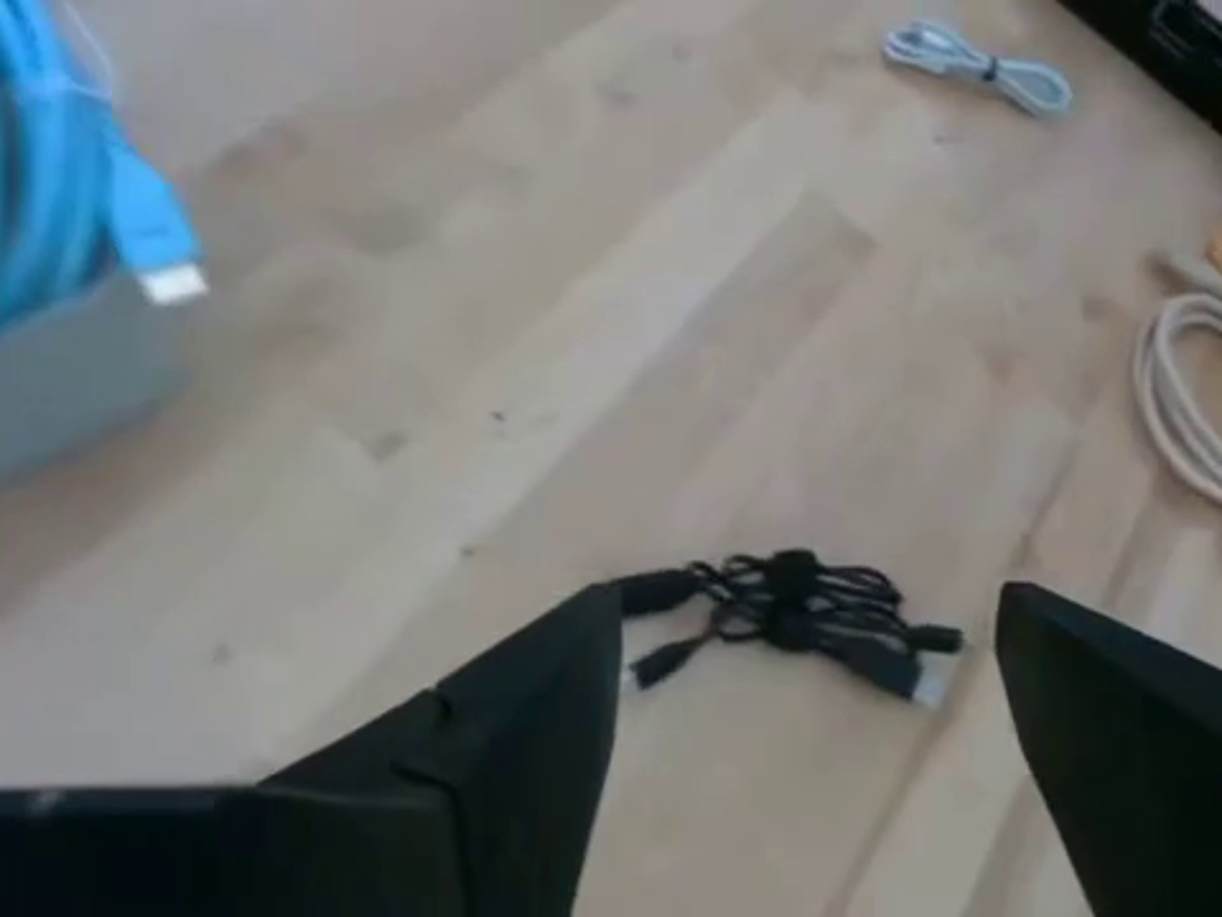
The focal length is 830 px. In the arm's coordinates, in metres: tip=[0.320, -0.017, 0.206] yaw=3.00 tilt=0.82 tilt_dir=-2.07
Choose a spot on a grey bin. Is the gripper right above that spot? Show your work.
Grey bin: pixel (19, 393)
Spot straight below the gripper: (548, 742)
Offset right in the image ≈ -0.170 m
Offset up in the image ≈ 0.089 m
Image right, in the arm's axes = (cos(yaw), sin(yaw)) = (cos(3.00), sin(3.00)) = (-0.990, 0.141)
Image up, in the arm's axes = (-sin(yaw), cos(yaw)) = (-0.141, -0.990)
Move = offset right × image right + offset up × image up = -0.170 × (-0.990, 0.141) + 0.089 × (-0.141, -0.990) = (0.156, -0.112) m
Target = tip + move = (0.320, -0.017) + (0.156, -0.112) = (0.476, -0.129) m
Length of the move = √(0.156² + (-0.112)²) = 0.192 m
Lined up (within 0.02 m)? 0.192 ≥ 0.02, so no
